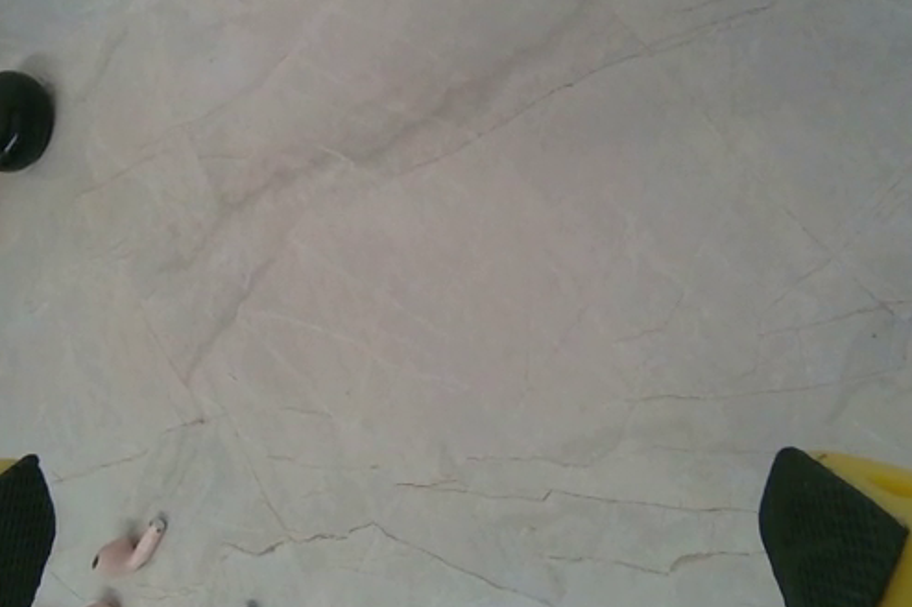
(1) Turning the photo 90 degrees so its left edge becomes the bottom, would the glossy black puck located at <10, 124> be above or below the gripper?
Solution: Below
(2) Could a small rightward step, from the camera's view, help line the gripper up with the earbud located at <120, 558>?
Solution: No
